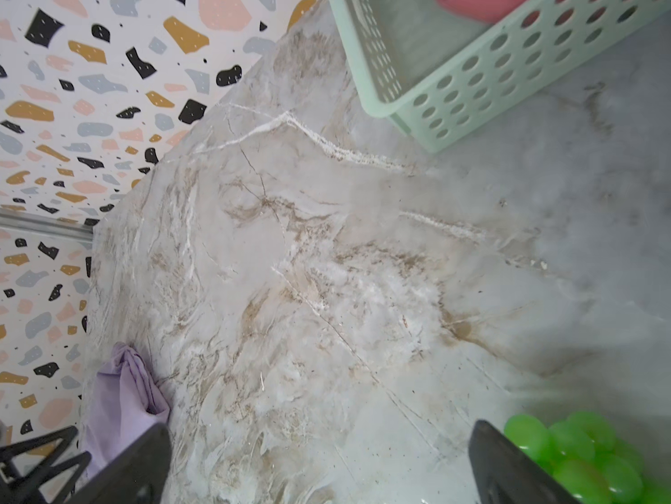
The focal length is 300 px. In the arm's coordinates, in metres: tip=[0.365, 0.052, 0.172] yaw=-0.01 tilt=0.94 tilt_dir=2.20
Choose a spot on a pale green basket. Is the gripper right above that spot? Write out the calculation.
Pale green basket: pixel (442, 70)
Spot straight below the gripper: (457, 384)
Error right in the image ≈ 0.033 m (as if seen from straight overhead; perspective puts the point's pixel left of the landing spot)
Error up in the image ≈ 0.158 m
Image right, in the arm's axes = (cos(yaw), sin(yaw)) = (cos(-0.01), sin(-0.01)) = (1.000, -0.010)
Image up, in the arm's axes = (-sin(yaw), cos(yaw)) = (0.010, 1.000)
Move = error right × image right + error up × image up = 0.033 × (1.000, -0.010) + 0.158 × (0.010, 1.000) = (0.035, 0.158) m
New position = tip + move = (0.365, 0.052) + (0.035, 0.158) = (0.400, 0.210) m
Distance to move = √(0.035² + 0.158²) = 0.162 m
Lined up (within 0.02 m)? 0.162 ≥ 0.02, so no
